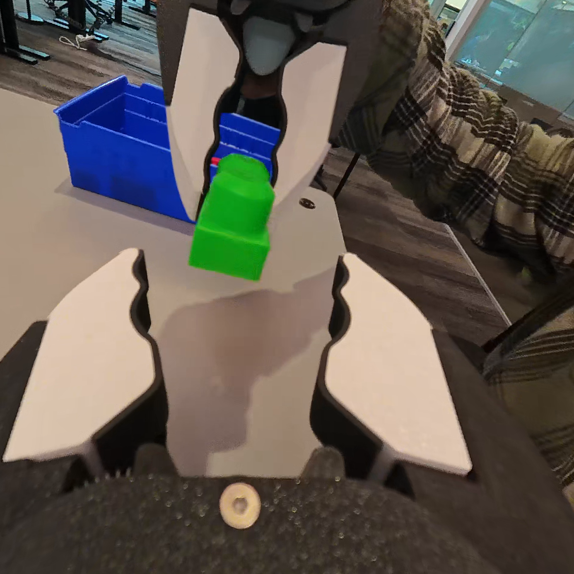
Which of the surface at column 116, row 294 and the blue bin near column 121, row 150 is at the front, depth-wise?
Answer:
Closer: the surface at column 116, row 294
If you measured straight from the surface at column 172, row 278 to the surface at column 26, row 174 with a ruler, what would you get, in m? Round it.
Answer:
Roughly 0.26 m.
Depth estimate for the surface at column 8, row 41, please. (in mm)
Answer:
Estimated at 2244 mm.
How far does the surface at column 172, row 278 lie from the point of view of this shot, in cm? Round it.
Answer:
Approximately 38 cm.
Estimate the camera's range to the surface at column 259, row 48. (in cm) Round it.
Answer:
Depth: 17 cm.
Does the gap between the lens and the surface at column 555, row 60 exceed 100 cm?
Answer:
Yes.
